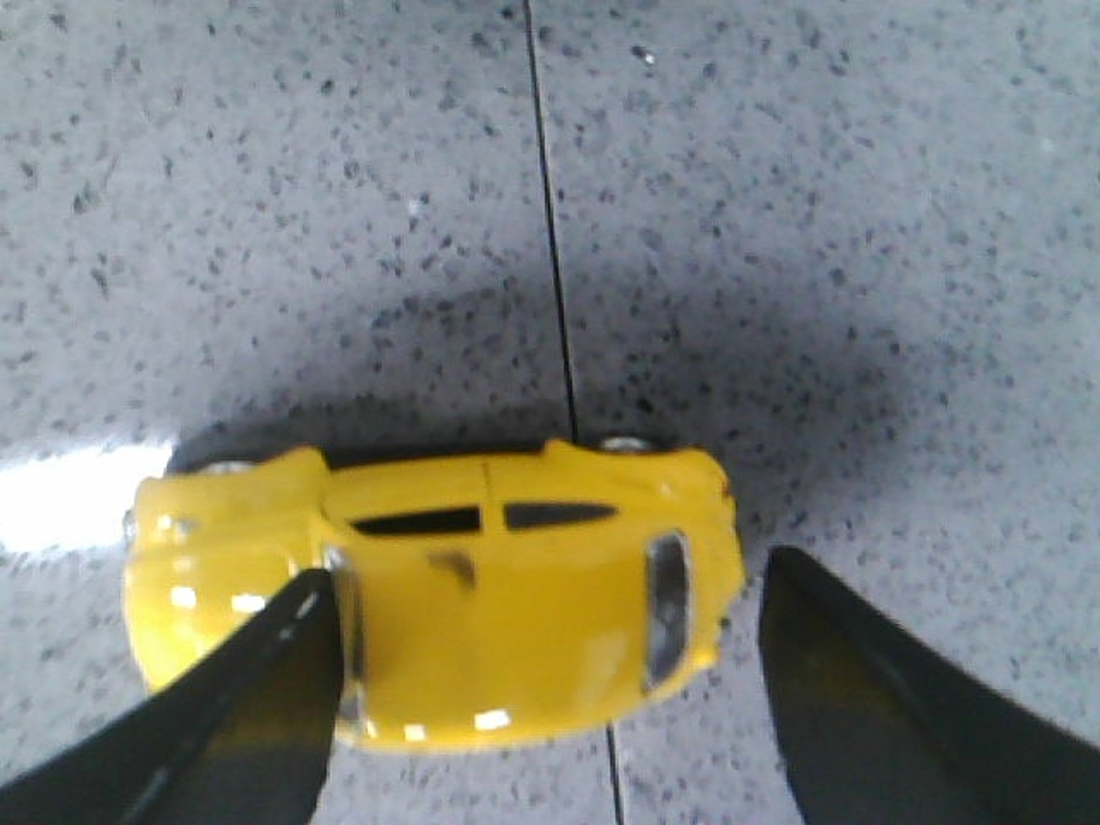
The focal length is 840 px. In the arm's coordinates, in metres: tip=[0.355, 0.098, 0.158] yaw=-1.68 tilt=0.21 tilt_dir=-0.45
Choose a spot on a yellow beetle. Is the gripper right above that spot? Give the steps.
Yellow beetle: at (528, 597)
Where the gripper would land: (566, 625)
Error right in the image ≈ -0.005 m
Error up in the image ≈ 0.006 m
Image right, in the arm's axes = (cos(yaw), sin(yaw)) = (cos(-1.68), sin(-1.68)) = (-0.109, -0.994)
Image up, in the arm's axes = (-sin(yaw), cos(yaw)) = (0.994, -0.109)
Move = error right · image right + error up · image up = -0.005 · (-0.109, -0.994) + 0.006 · (0.994, -0.109) = (0.007, 0.004) m
New position = tip + move = (0.355, 0.098) + (0.007, 0.004) = (0.362, 0.102) m
Length of the move = √(0.007² + 0.004²) = 0.008 m
Lined up (within 0.02 m)? 0.008 < 0.02, so yes
